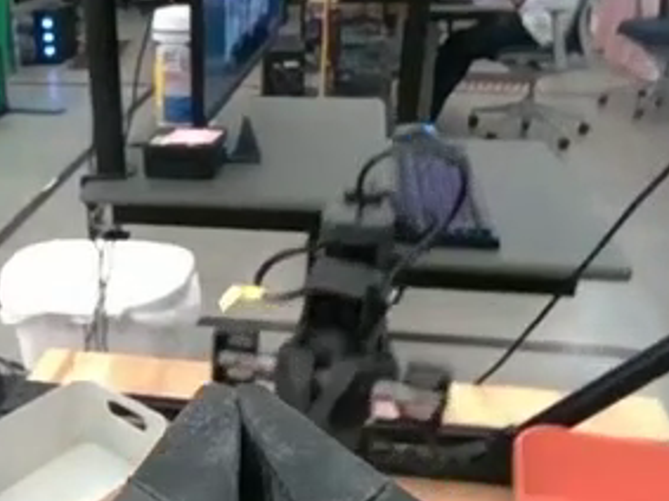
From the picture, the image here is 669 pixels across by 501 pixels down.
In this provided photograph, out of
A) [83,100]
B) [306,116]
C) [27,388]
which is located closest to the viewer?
[27,388]

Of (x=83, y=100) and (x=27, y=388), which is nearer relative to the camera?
(x=27, y=388)

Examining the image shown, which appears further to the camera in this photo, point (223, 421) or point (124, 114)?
point (124, 114)

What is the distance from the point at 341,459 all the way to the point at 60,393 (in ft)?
2.376

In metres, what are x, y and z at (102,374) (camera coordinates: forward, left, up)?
(0.905, 0.284, -0.153)

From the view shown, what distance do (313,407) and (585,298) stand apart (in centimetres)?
260.9

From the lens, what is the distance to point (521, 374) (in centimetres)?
252.8

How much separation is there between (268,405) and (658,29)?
17.420 feet

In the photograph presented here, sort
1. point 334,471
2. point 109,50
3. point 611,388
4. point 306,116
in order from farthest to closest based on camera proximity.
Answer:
point 306,116 > point 109,50 > point 611,388 > point 334,471

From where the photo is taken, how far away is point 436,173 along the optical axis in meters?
1.349

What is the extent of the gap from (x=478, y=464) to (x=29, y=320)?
1052mm

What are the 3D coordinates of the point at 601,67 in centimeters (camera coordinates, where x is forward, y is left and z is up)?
(530.7, -162.9, 114.5)

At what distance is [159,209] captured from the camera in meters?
1.090

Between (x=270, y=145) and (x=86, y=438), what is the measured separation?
67.6 centimetres

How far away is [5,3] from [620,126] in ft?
12.903

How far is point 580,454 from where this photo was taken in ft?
2.467

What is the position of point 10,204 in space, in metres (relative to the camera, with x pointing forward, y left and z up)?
(3.450, 1.536, 0.227)

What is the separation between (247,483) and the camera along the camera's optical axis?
0.088 m

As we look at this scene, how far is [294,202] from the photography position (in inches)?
43.05

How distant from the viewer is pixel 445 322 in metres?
2.778

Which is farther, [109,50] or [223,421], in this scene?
[109,50]

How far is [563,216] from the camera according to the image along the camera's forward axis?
1.259m

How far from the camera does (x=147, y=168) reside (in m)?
1.144
